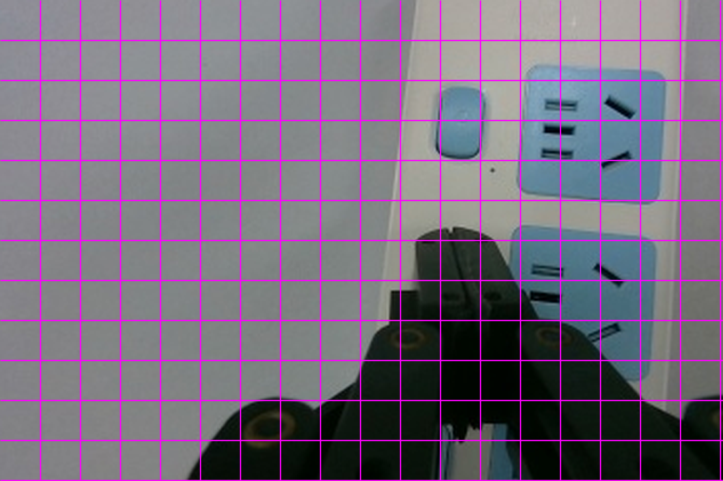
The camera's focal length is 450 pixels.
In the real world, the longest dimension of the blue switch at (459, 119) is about nineteen millimetres.
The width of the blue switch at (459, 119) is eleven millimetres.
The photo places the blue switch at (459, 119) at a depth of one hundred seventeen millimetres.
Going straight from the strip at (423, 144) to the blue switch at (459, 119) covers twelve millimetres.
